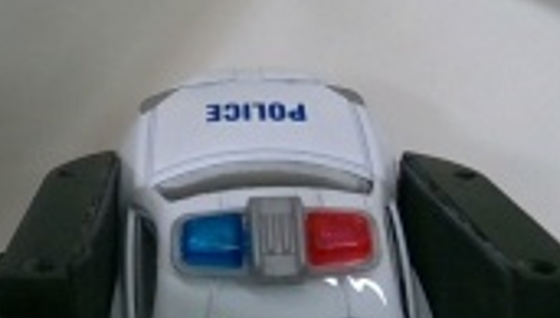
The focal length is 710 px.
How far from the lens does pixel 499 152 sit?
141mm

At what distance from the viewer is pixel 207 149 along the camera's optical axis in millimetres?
83

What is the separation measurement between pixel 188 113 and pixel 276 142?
0.48 inches

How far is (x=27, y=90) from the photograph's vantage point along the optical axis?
0.10 metres

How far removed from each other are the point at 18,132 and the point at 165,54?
38 millimetres

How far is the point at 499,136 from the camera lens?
5.59 inches

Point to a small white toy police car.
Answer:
(266,306)

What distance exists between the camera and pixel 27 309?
2.55 inches

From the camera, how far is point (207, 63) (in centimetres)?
14.4

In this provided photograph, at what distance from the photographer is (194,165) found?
8.1 centimetres

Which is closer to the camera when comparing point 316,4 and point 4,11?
point 4,11

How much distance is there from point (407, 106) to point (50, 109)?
6.9cm

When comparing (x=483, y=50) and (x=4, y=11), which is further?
(x=483, y=50)

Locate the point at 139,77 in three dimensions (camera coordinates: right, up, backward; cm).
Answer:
(-2.7, 1.5, -13.3)

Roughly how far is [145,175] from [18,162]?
4.1 centimetres

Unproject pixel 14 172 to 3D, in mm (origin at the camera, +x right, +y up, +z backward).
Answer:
(-43, -2, -112)

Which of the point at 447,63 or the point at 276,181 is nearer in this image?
the point at 276,181

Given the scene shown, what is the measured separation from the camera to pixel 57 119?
116 millimetres
